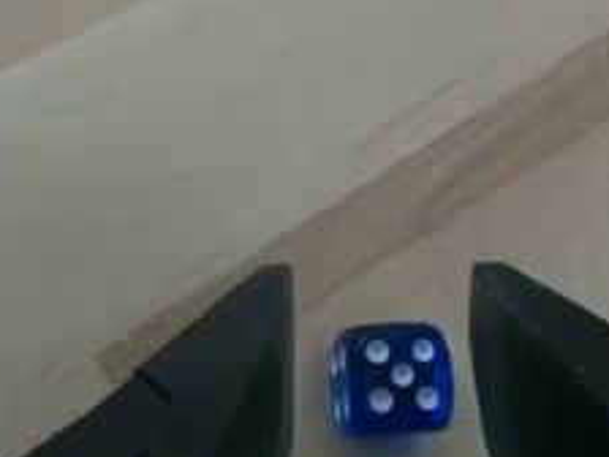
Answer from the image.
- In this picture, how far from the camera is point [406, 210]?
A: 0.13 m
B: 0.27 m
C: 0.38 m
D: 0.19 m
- A: 0.13 m
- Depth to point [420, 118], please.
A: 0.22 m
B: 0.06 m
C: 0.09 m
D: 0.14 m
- D: 0.14 m
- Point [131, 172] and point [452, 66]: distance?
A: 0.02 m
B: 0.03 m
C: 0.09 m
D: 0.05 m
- D: 0.05 m
